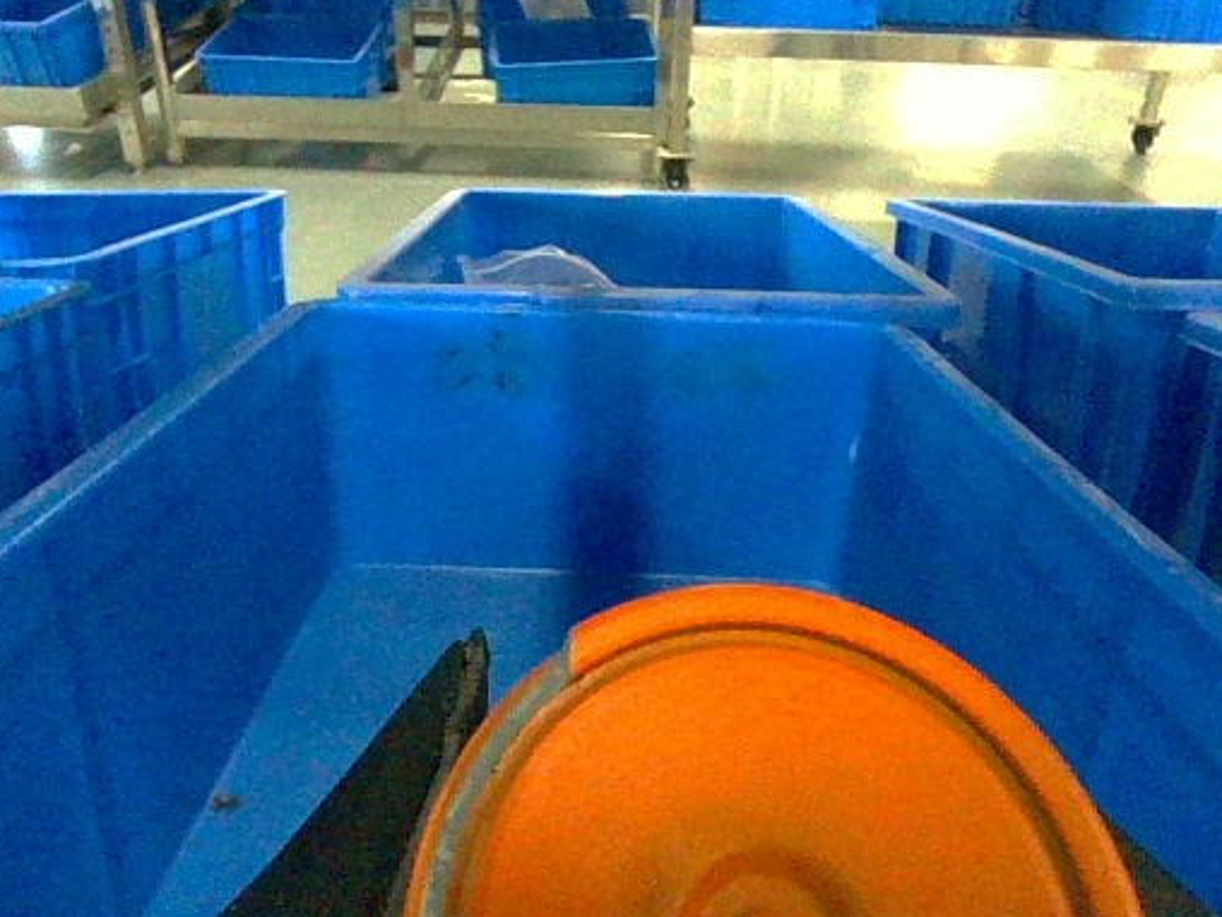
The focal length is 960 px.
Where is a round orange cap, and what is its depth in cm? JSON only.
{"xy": [780, 814], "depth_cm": 6.1}
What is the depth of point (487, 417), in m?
0.525
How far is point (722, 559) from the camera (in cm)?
55.2
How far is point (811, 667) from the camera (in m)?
0.069
